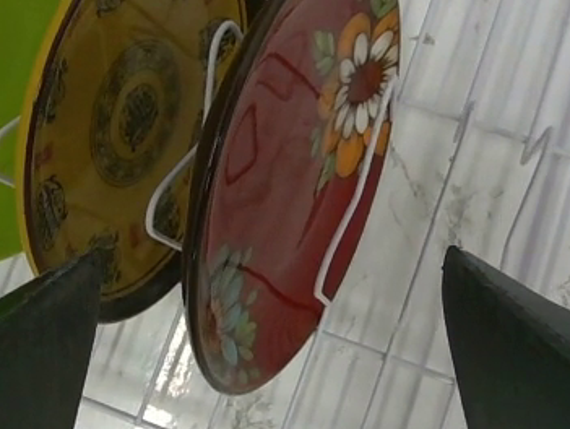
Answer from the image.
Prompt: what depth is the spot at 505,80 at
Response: 310mm

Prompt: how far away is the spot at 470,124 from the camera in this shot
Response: 307mm

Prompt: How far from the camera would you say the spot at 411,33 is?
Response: 313mm

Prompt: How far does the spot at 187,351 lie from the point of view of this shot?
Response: 298mm

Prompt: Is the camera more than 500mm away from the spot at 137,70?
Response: No

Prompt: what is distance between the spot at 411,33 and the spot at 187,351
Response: 188mm

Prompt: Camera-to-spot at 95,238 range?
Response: 220mm

